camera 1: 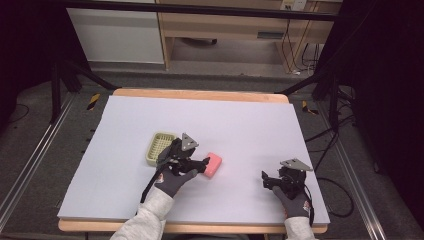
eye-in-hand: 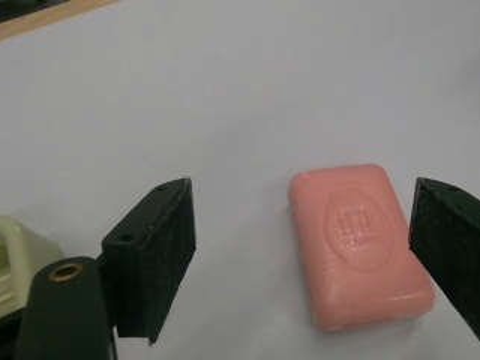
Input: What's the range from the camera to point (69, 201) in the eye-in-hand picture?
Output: 20.2 centimeters
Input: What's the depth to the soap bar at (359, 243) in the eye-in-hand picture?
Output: 14.3 centimeters
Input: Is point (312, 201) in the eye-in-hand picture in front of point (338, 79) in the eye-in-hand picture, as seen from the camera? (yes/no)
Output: Yes
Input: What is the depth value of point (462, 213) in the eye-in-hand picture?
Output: 7.3 centimeters
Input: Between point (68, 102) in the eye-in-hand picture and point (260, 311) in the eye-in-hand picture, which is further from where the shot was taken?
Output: Point (68, 102) in the eye-in-hand picture
